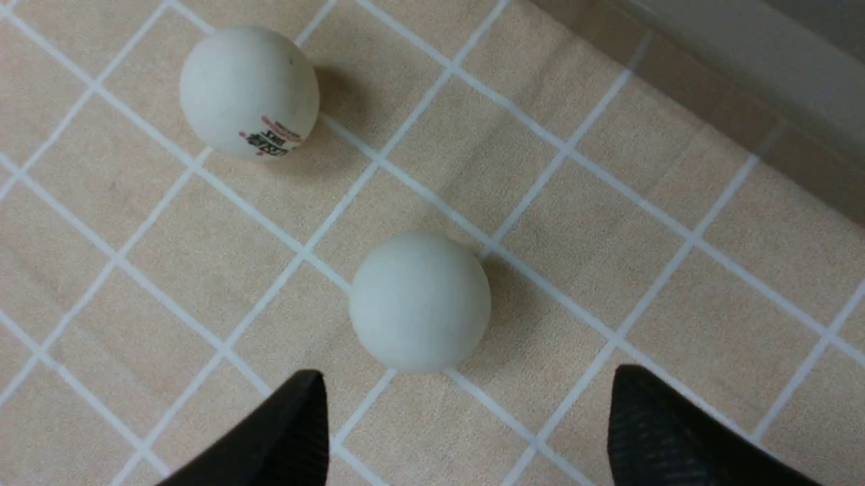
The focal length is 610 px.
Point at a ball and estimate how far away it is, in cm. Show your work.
Location: (419, 301)
Opposite edges: (349, 302), (490, 302)
Apparent span = 490 - 349 = 141 px
Actual span ~ 3.9 cm
Distance = focal length * actual span / apparent span = 610 * 3.9 / 141 = 16.9 cm
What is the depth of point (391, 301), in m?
0.159
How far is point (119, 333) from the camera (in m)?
0.200
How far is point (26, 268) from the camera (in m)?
0.205
